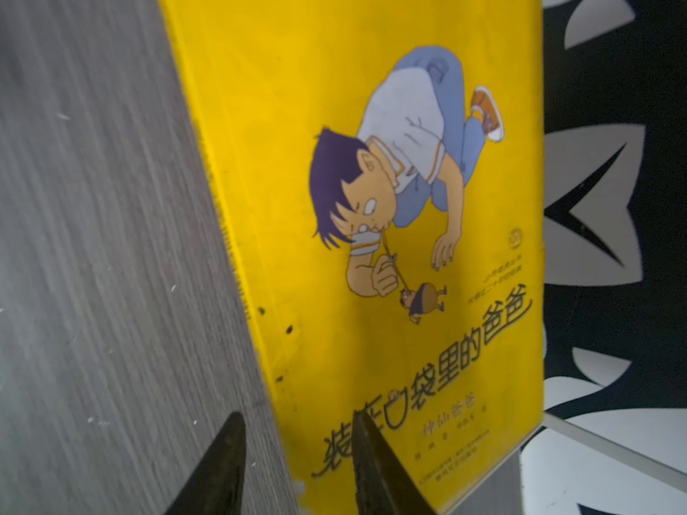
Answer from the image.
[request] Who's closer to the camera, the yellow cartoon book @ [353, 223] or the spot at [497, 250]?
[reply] The yellow cartoon book @ [353, 223].
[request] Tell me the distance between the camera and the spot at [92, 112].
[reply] About 0.105 metres.
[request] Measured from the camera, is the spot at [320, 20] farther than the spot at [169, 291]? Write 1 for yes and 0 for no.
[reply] 0
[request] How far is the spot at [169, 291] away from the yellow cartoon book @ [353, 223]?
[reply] About 0.091 metres.
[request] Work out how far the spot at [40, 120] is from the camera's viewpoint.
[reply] About 0.096 metres.
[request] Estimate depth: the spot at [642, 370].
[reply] About 0.268 metres.
